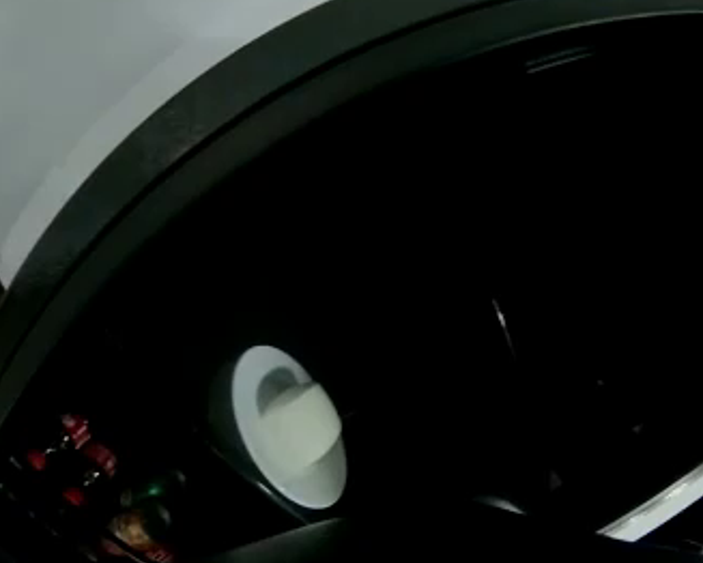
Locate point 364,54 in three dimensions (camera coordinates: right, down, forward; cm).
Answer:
(0.1, -6.4, 8.6)

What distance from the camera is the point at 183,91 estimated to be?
0.09 meters

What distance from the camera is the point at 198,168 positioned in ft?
0.32

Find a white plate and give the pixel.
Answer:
(259,390)

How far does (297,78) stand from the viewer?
0.09 m

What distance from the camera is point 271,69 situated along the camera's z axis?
0.285 ft

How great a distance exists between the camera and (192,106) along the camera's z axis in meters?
0.09

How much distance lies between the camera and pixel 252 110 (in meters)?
0.09

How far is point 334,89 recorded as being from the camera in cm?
8.8

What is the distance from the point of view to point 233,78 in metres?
0.09
